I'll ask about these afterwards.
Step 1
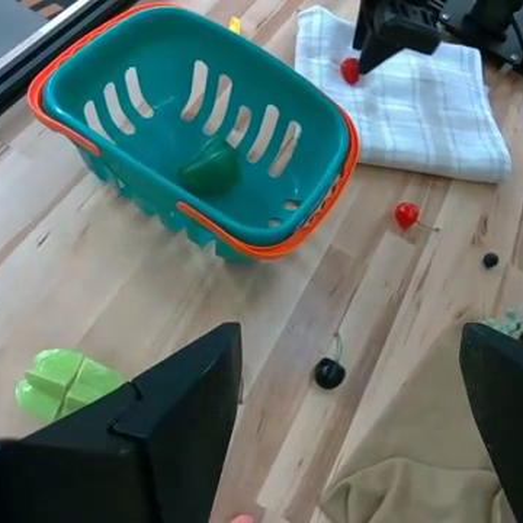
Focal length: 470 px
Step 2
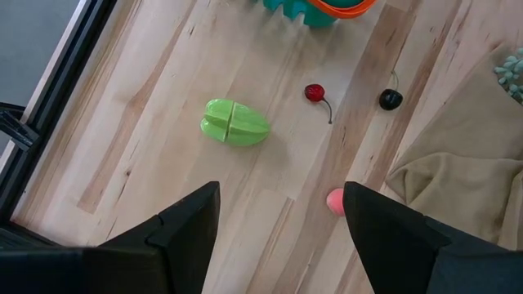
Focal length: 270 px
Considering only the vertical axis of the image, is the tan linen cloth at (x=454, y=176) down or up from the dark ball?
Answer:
Down
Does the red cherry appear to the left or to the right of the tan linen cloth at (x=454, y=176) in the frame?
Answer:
Left
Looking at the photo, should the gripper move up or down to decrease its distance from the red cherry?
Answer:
Up
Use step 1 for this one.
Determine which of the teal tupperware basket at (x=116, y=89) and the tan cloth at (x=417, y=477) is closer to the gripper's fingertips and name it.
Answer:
The tan cloth
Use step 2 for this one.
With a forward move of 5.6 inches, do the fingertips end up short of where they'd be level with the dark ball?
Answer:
Yes
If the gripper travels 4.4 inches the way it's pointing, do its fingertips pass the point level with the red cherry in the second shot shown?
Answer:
No
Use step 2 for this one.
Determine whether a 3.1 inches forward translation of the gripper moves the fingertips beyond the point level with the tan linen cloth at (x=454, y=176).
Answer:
No
